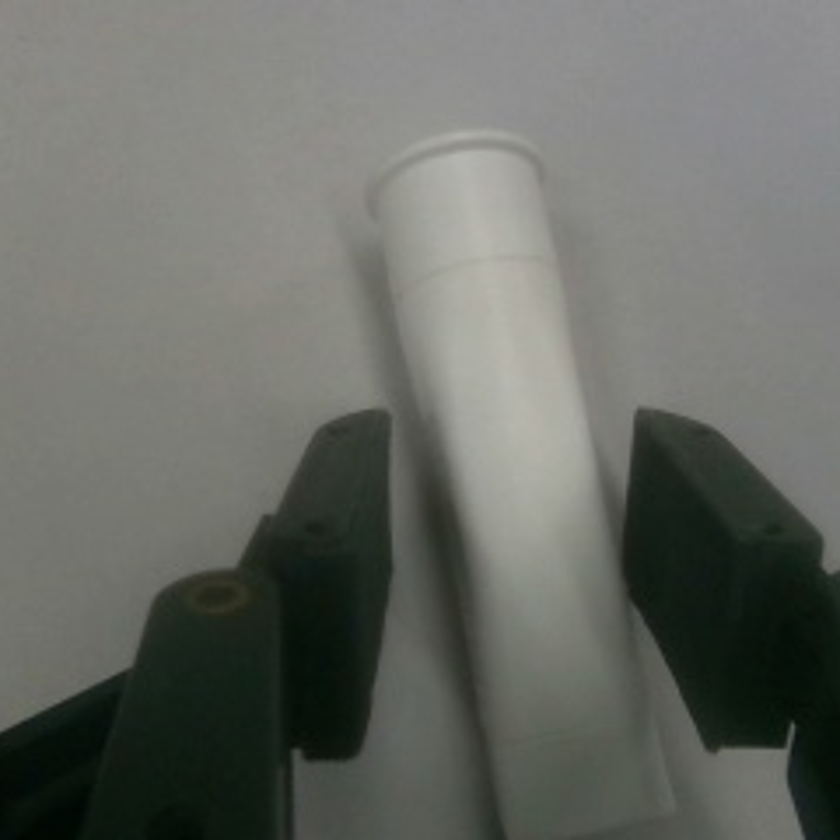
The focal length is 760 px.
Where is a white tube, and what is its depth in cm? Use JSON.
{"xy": [456, 190], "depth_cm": 9.8}
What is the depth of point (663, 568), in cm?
7.9
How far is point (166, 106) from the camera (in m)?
0.132
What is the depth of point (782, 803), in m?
0.108
